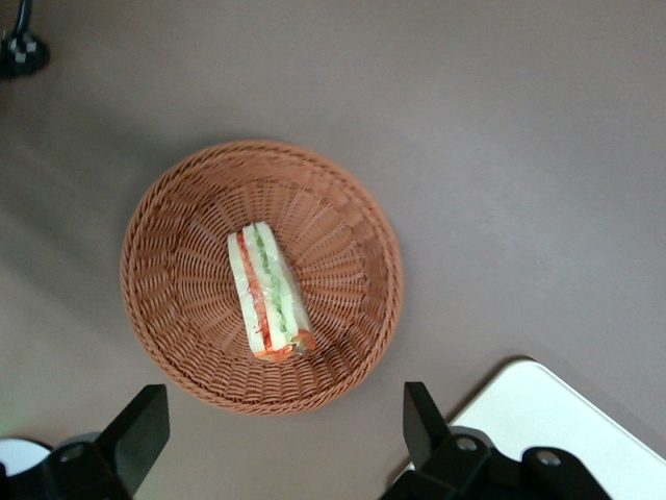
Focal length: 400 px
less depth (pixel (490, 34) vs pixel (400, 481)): Pixel (400, 481)
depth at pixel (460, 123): 0.421 metres
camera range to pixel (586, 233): 0.441 metres
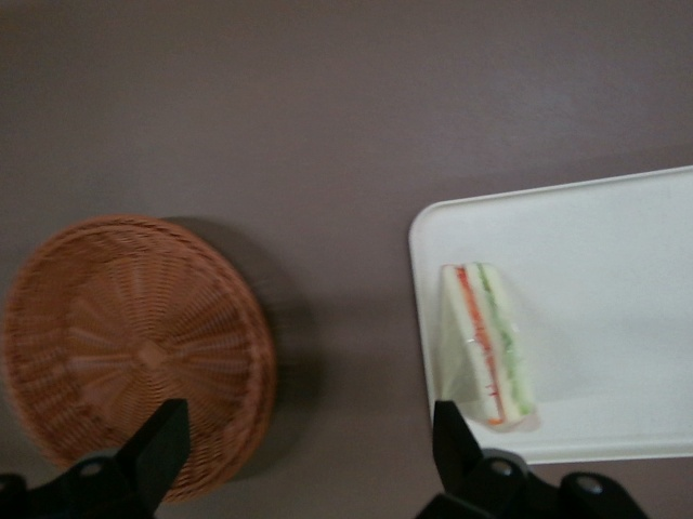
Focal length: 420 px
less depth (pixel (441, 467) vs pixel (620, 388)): Pixel (441, 467)
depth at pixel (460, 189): 0.393 metres
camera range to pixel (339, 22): 0.390 metres
